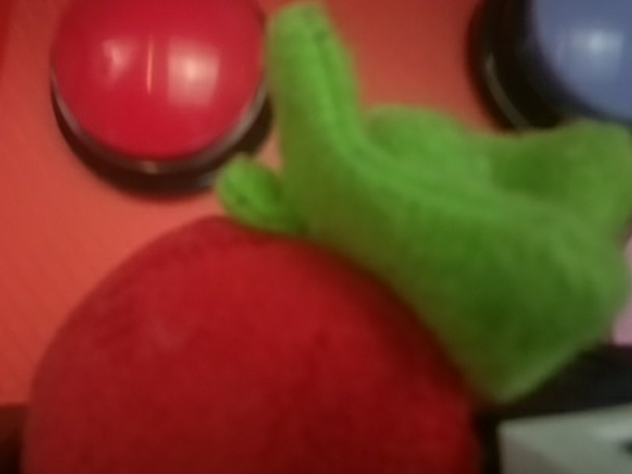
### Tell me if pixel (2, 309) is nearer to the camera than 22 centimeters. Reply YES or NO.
YES

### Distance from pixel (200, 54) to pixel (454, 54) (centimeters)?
10.5

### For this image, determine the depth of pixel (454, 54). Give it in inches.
8.3

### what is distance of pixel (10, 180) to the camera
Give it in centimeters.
18.0

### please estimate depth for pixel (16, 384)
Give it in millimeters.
173

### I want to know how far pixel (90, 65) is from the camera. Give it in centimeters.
15.4

